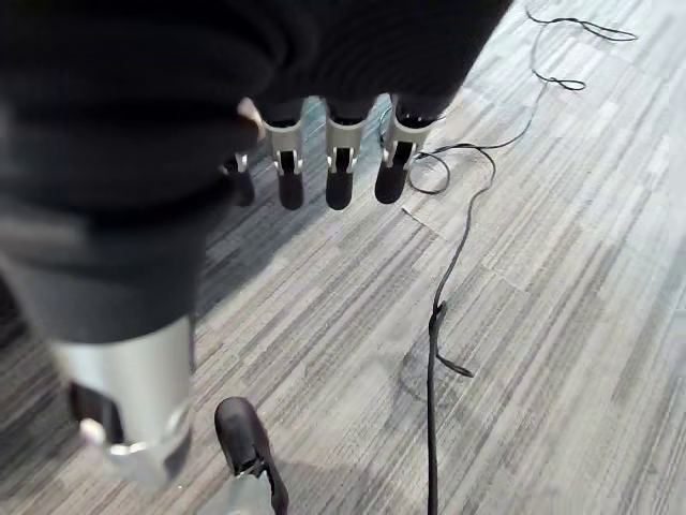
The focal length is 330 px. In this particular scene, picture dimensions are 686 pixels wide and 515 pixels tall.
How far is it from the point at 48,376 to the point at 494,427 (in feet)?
2.581

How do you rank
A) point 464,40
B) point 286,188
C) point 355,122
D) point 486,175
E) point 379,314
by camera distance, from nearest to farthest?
point 464,40
point 355,122
point 286,188
point 379,314
point 486,175

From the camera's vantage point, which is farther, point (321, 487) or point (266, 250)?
point (266, 250)

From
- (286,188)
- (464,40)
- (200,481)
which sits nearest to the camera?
(464,40)

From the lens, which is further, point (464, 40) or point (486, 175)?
point (486, 175)

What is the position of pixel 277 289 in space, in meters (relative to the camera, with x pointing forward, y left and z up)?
(0.675, 0.118, -0.025)

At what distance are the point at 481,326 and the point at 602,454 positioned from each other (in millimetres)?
284

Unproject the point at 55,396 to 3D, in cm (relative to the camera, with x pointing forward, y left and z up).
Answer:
(57.4, 47.9, -20.5)

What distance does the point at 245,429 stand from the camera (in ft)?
1.766

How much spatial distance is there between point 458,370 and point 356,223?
365mm

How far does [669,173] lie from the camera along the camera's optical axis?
0.833 m

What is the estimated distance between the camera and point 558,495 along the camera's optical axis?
1.817 feet

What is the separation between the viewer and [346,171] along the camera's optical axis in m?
0.171

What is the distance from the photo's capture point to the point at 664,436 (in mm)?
591

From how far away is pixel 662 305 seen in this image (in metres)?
0.692

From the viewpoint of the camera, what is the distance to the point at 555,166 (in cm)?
83.1

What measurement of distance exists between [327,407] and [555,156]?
816 mm

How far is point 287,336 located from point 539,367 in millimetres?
480

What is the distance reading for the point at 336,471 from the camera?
0.559 m

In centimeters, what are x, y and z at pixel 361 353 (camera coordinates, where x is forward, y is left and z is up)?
(63.4, -5.0, -14.5)

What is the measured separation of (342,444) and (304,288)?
29.3 centimetres

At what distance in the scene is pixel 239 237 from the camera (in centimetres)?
71.7

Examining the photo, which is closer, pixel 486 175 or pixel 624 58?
pixel 486 175
